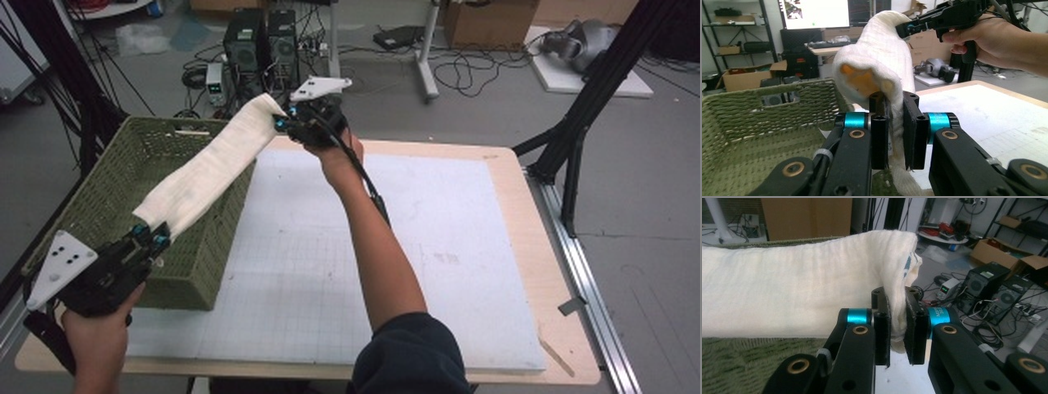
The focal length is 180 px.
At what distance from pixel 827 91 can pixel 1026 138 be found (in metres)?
0.48

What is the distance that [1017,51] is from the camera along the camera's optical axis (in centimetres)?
25.7

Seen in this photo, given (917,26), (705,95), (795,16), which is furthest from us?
(705,95)

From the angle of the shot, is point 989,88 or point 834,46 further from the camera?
point 834,46

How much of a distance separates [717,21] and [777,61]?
845 millimetres

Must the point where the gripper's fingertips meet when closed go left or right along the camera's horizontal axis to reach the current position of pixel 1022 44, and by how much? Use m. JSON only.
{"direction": "right", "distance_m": 0.201}

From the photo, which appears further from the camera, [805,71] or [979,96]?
[805,71]

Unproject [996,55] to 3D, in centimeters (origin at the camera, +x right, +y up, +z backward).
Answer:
(19.4, 6.9, -28.0)

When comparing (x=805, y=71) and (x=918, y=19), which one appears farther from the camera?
(x=805, y=71)

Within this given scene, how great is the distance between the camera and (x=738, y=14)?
2402 millimetres

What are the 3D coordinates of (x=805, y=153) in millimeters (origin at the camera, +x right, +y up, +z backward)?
(-142, -113, -363)

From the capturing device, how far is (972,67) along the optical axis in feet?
4.86

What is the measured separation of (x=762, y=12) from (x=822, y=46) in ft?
4.91

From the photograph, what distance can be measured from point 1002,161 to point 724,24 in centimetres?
324.1

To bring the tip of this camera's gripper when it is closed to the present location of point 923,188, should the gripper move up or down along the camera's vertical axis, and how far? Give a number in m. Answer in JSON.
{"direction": "down", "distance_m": 0.142}

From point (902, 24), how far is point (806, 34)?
2.80 metres

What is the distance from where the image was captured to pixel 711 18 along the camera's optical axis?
239.6cm

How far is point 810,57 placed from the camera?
8.926ft

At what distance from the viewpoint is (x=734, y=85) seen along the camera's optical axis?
2183 mm

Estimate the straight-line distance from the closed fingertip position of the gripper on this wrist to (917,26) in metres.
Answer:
0.23

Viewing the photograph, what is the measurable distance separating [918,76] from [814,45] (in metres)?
1.72

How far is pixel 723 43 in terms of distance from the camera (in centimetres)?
260.3

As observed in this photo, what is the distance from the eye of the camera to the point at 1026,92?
238.8 cm

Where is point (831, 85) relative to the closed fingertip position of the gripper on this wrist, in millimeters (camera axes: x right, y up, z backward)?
(-114, 39, -319)

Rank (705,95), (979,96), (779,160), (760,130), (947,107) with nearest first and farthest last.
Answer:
(779,160) < (760,130) < (947,107) < (979,96) < (705,95)

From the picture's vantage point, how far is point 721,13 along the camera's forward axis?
7.649ft

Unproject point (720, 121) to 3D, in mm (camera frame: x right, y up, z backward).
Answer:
(-326, -49, -370)
